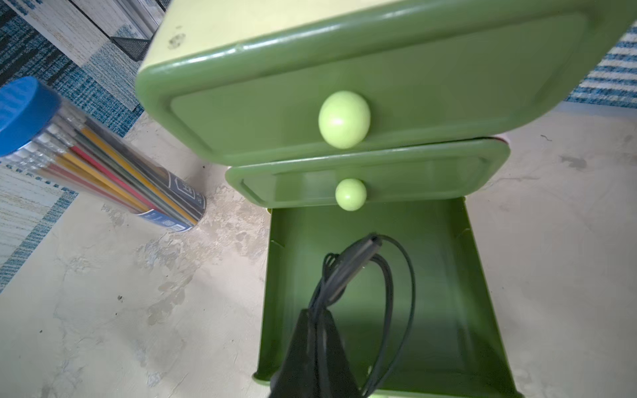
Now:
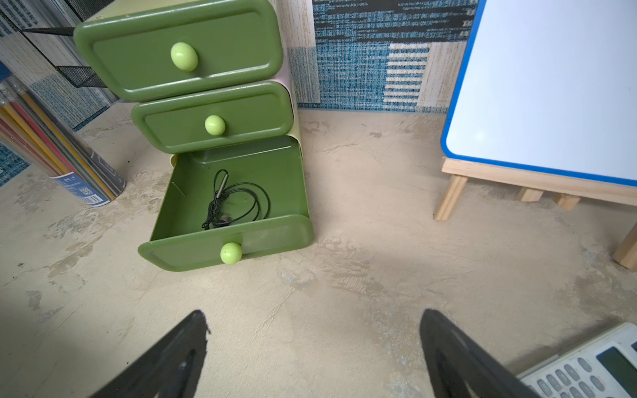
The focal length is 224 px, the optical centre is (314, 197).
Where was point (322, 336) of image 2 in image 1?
out of view
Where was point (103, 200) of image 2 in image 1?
[185, 228]
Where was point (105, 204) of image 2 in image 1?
[188, 230]
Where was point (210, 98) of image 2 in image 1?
[359, 160]
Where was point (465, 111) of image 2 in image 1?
out of view
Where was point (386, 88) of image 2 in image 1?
[601, 65]
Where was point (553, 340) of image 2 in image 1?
out of view
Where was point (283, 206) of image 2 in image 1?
[423, 285]
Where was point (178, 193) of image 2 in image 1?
[277, 248]
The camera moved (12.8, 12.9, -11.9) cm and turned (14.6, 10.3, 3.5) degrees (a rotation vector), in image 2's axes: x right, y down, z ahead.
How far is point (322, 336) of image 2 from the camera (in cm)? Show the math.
In image 1: out of view, so can't triangulate
Depth ≈ 23.8 cm
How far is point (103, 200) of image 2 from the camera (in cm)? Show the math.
In image 1: (185, 228)
Lens distortion: small
Corrected for the turn = (185, 228) rotated by (-14.6, -10.3, -3.5) degrees = (114, 310)
Parallax in y = 310 - 200 = 110 px
Pixels from centre = 310 - 197 = 113 px
Depth = (focal length × move down - pixels from centre × move ahead) / parallax = (224 × 12.9 - 113 × (-11.9)) / 110 = (2889.6 - (-1344.7)) / 110 = 4234.3 / 110 = 38.5 cm
